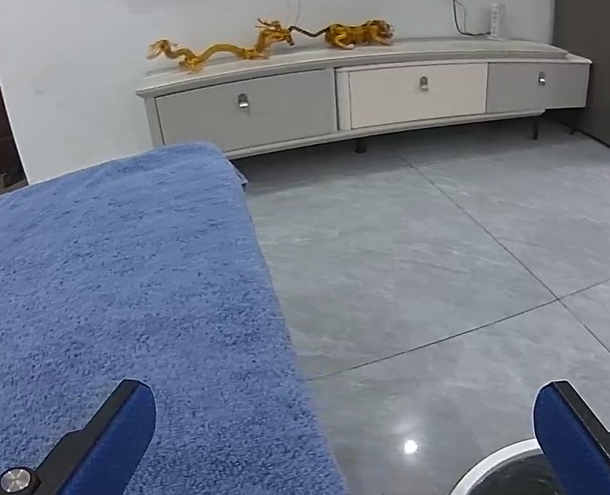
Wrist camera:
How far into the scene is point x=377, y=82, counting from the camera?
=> Roughly 1.450 m
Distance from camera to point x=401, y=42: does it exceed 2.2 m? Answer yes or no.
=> No
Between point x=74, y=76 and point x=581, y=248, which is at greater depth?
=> Point x=74, y=76
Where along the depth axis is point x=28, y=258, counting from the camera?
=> Roughly 0.370 m
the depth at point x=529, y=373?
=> Roughly 0.752 m
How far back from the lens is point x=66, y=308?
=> Roughly 0.301 m
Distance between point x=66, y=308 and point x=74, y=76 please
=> Roughly 1.479 m
